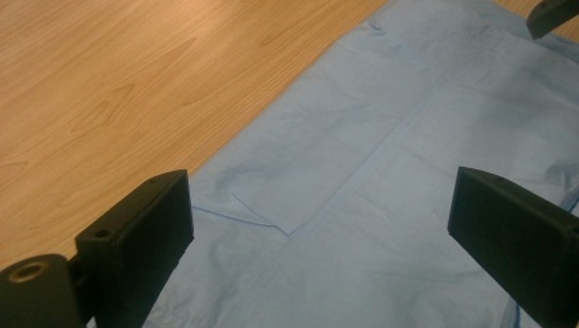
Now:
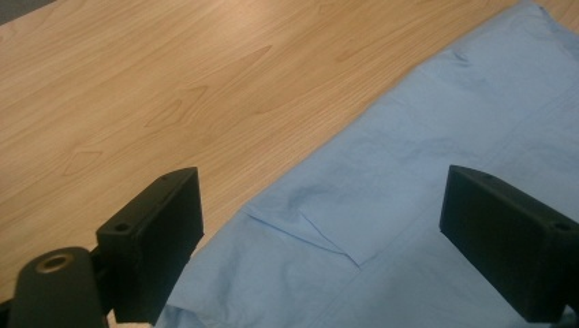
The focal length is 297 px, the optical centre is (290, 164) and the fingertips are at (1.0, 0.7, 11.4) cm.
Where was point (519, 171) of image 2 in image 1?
[437, 127]
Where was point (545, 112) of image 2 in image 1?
[458, 69]
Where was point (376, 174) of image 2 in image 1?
[301, 146]
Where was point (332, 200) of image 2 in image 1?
[260, 176]
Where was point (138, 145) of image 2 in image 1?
[66, 150]
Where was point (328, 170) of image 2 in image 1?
[253, 148]
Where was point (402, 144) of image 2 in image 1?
[324, 115]
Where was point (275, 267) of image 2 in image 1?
[204, 246]
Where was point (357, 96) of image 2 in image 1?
[282, 76]
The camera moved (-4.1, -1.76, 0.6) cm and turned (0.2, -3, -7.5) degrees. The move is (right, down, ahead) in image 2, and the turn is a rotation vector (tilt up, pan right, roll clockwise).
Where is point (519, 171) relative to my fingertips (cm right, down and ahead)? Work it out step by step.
Match in image 1: (437, 127)
Lens distortion: small
With the camera's turn undone = (437, 127) rotated by (-0.2, 3, 7.5) degrees = (460, 148)
Shift in x = 460 - 519 = -59 px
Pixels from centre = 460 - 290 = 170 px
Depth = (focal length × move right - pixels from centre × move ahead) / shift = (297 × (-4.1) - 170 × 0.6) / (-59) = (-1217.7 - 102) / (-59) = -1319.7 / (-59) = 22.4 cm
Right of the camera ≈ 17.5 cm
Down from the camera ≈ 0.6 cm
Offset = (right, down, depth) - fingertips = (17.5, 0.6, 22.4) - (1.0, 0.7, 11.4) = (16.5, -0.1, 11.0) cm
Between the fingers? no
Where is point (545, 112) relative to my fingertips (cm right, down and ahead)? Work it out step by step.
Match in image 1: (458, 69)
Lens distortion: small
With the camera's turn undone = (458, 69) rotated by (-0.2, 3, 7.5) degrees = (490, 92)
Shift in x = 490 - 545 = -55 px
Pixels from centre = 490 - 290 = 200 px
Depth = (focal length × move right - pixels from centre × move ahead) / shift = (297 × (-4.1) - 200 × 0.6) / (-55) = (-1217.7 - 120) / (-55) = -1337.7 / (-55) = 24.3 cm
Right of the camera ≈ 21.1 cm
Down from the camera ≈ -4.3 cm
Offset = (right, down, depth) - fingertips = (21.1, -4.3, 24.3) - (1.0, 0.7, 11.4) = (20.1, -5.0, 12.9) cm
Between the fingers? no
